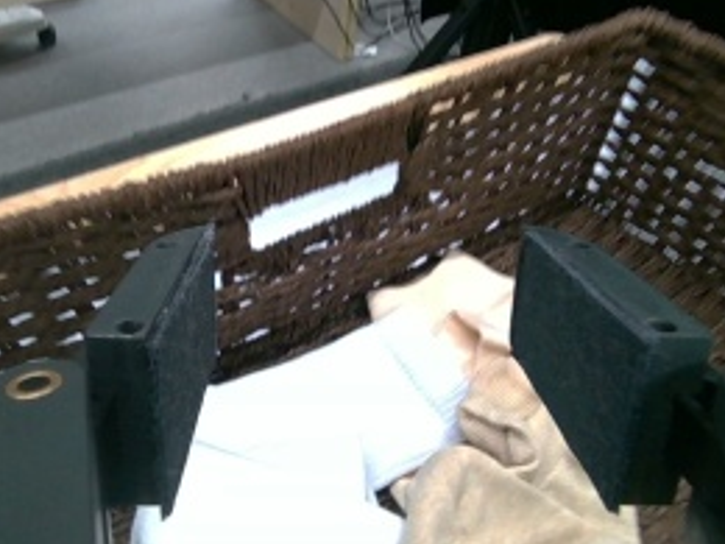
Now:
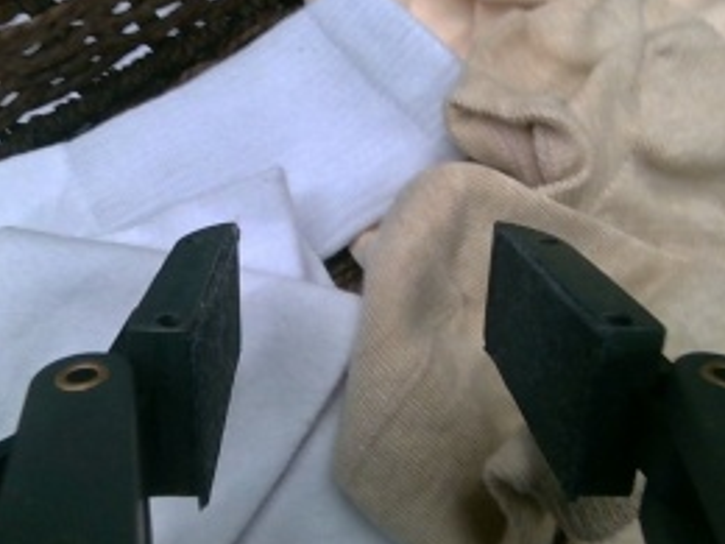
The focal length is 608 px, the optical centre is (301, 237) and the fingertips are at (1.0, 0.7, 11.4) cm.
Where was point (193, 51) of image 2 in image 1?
[297, 337]
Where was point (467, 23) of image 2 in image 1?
[472, 355]
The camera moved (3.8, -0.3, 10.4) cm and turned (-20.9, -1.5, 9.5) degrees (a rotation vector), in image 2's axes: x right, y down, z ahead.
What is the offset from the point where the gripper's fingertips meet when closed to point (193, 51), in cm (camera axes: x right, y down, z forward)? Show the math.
In image 1: (297, 337)
Lens distortion: small
With the camera's turn undone = (297, 337) rotated by (20.9, 1.5, -9.5) degrees = (311, 112)
Shift in x = 311 - 193 = 118 px
Pixels from centre = 311 - 301 = 10 px
Depth = (focal length * move right - pixels from centre * move ahead) / shift = (608 * 3.8 - 10 * 10.4) / 118 = (2310.4 - 104) / 118 = 2206.4 / 118 = 18.7 cm
Right of the camera = (x - centre x) * depth / focal length = (193 - 301) * 18.7 / 608 = -3.3 cm
Down from the camera = (y - centre y) * depth / focal length = (51 - 237) * 18.7 / 608 = -5.7 cm
From the fingertips = (right, down, depth) - fingertips = (-3.3, -5.7, 18.7) - (1.0, 0.7, 11.4) = (-4.3, -6.4, 7.3) cm
If I closed now, would that point be between the fingertips? no
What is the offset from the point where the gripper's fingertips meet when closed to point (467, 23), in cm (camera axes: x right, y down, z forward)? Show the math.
In image 1: (472, 355)
Lens distortion: small
With the camera's turn undone = (472, 355) rotated by (20.9, 1.5, -9.5) degrees = (489, 100)
Shift in y = 100 - 23 = 77 px
Pixels from centre = 100 - 237 = -137 px
Depth = (focal length * move down - pixels from centre * move ahead) / shift = (608 * (-0.3) - (-137) * 10.4) / 77 = (-182.4 - (-1424.8)) / 77 = 1242.4 / 77 = 16.1 cm
Right of the camera = (x - centre x) * depth / focal length = (467 - 301) * 16.1 / 608 = 4.4 cm
Down from the camera = (y - centre y) * depth / focal length = (23 - 237) * 16.1 / 608 = -5.7 cm
From the fingertips = (right, down, depth) - fingertips = (4.4, -5.7, 16.1) - (1.0, 0.7, 11.4) = (3.4, -6.4, 4.7) cm
If I closed now, would that point be between the fingertips? no
